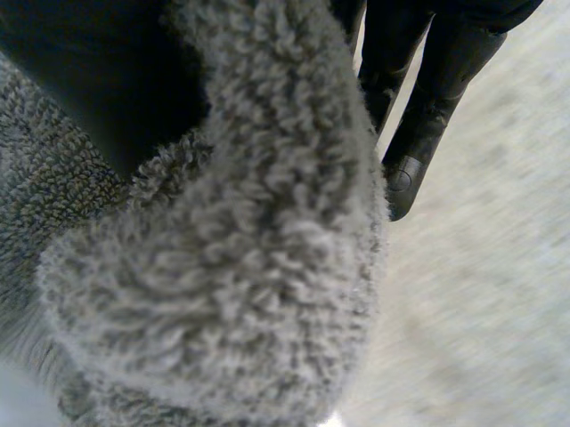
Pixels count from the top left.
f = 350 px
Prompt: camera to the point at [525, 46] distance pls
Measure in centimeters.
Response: 50.7 cm

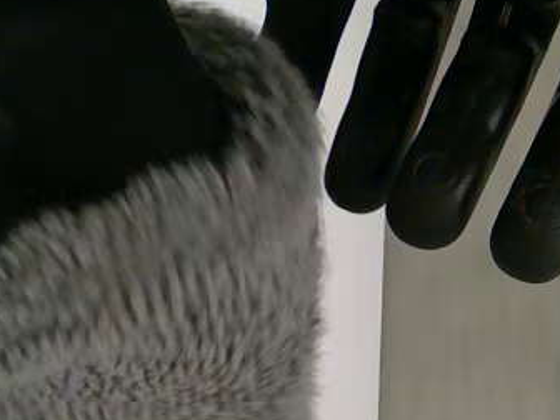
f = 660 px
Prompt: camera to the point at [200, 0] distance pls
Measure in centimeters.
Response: 37.5 cm

